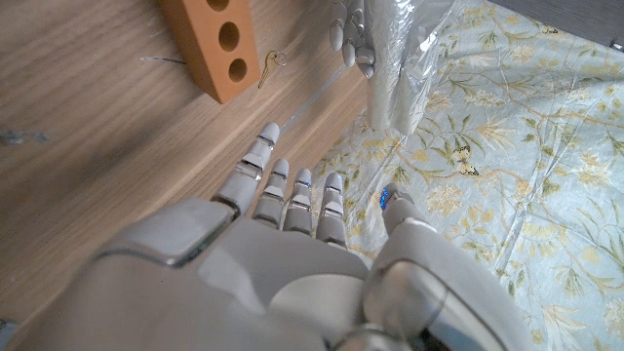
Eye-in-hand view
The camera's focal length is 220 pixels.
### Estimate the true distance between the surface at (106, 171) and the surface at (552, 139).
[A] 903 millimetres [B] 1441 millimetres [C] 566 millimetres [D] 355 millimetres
A

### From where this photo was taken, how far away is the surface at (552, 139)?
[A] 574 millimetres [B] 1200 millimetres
A

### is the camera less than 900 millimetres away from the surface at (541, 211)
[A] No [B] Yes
B

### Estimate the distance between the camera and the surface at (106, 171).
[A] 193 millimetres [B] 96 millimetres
A

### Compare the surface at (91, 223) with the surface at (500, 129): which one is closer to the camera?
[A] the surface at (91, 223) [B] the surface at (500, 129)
A

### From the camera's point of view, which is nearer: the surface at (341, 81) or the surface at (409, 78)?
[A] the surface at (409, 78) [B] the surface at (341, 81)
A

